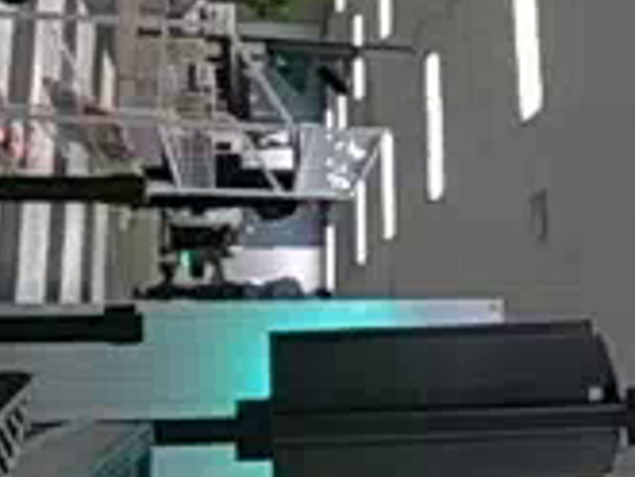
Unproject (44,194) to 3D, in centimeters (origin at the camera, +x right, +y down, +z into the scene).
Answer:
(-59.8, -10.0, 185.3)

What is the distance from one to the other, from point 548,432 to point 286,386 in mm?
529

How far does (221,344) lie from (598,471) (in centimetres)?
109.6

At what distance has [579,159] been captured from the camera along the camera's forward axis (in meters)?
3.899

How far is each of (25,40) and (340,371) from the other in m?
2.636

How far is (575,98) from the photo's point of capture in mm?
3948

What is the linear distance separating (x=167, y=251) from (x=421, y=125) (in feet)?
7.415

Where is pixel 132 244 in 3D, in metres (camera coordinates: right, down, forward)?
(-1.413, 0.035, 6.500)

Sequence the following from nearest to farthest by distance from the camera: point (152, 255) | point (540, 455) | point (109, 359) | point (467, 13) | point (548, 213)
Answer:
1. point (540, 455)
2. point (109, 359)
3. point (548, 213)
4. point (467, 13)
5. point (152, 255)

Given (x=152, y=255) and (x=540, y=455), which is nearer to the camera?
(x=540, y=455)

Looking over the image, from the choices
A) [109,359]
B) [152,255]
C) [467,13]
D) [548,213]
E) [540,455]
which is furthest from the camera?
[152,255]

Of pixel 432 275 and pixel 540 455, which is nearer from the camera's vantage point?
pixel 540 455

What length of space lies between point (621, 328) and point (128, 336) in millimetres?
2325

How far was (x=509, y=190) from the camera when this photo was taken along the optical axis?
4.802 metres

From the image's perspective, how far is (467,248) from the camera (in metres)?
5.512

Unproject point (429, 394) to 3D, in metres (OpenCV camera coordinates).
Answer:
(0.217, 0.299, 1.624)

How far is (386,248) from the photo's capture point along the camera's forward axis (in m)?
7.269

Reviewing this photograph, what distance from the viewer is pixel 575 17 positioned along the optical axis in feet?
13.027

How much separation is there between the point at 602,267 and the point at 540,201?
77.4cm

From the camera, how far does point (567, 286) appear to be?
13.084 feet

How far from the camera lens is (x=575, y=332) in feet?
5.792

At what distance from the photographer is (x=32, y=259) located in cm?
403.6

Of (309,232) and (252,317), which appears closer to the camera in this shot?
(252,317)
